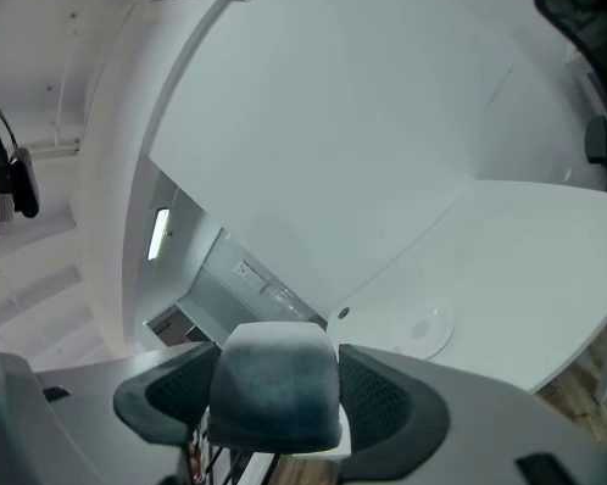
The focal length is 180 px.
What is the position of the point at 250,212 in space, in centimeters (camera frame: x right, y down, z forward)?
(-23.2, -13.4, 78.2)

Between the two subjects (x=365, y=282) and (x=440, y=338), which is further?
(x=365, y=282)

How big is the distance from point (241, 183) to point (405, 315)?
0.755 m

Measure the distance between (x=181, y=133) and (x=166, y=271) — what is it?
4.511 m

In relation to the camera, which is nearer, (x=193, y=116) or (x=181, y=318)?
(x=193, y=116)

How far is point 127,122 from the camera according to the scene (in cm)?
72.8

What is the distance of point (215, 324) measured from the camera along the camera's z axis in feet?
14.929

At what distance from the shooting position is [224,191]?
2.556ft

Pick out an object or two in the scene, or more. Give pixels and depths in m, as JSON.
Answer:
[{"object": "plate", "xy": [423, 329], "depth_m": 0.334}]

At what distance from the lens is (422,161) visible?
56.6cm

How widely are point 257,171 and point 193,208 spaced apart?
3.104m

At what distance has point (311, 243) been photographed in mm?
758

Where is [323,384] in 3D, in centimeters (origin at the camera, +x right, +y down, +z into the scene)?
(1.1, 6.7, 7.3)

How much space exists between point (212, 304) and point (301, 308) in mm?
2498

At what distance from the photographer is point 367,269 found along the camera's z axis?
733 mm

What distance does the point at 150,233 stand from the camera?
2531mm

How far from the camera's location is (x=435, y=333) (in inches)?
11.81

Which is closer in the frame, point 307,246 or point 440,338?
point 440,338
